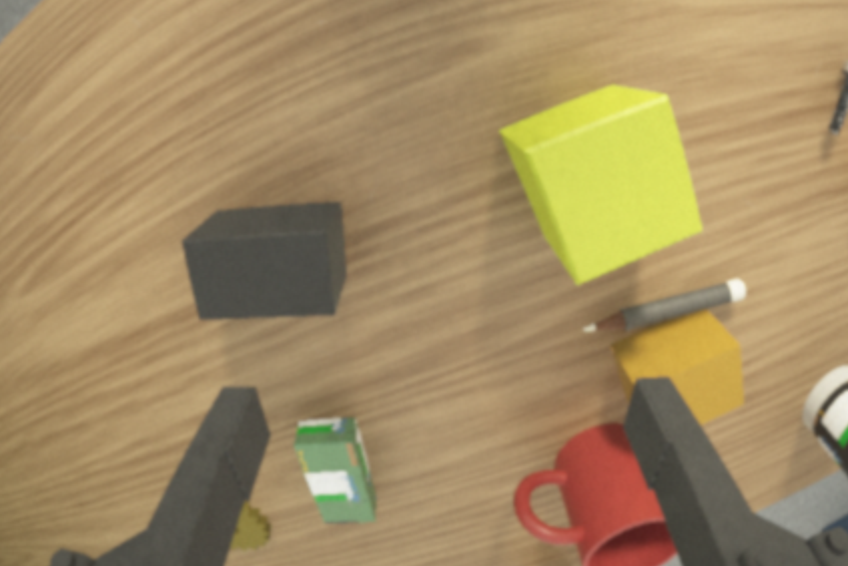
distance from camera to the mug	25.7 cm
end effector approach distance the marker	13.8 cm
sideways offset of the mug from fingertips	8.4 cm right
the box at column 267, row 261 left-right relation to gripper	Left
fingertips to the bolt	27.4 cm
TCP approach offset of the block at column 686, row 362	10.9 cm
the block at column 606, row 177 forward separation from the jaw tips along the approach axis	9.1 cm
